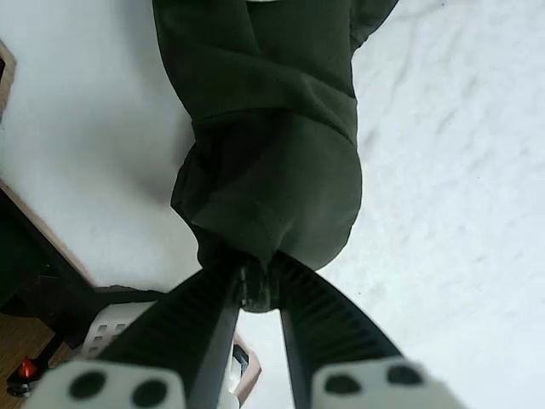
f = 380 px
Between the surface at (508, 266) and the surface at (175, 132), the one more in the foreground is the surface at (175, 132).
The picture puts the surface at (102, 49) at a depth of 0.195 m.
From the look of it, the surface at (26, 152) is 0.209 m from the camera.
The surface at (57, 357) appears at a camera distance of 0.244 m.
The surface at (467, 102) appears at a camera distance of 0.211 m.
